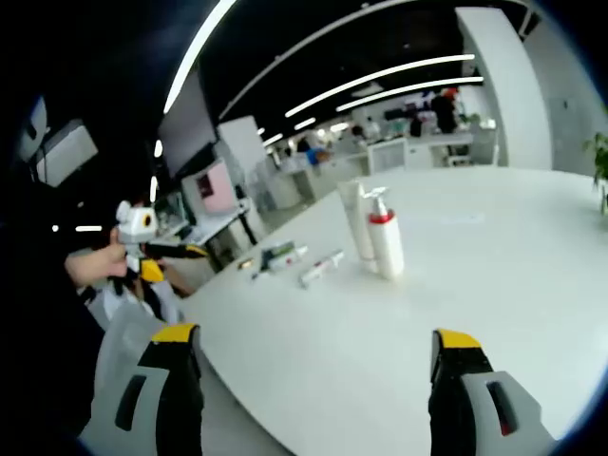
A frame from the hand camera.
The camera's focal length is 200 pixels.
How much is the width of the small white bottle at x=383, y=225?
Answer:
0.051 meters
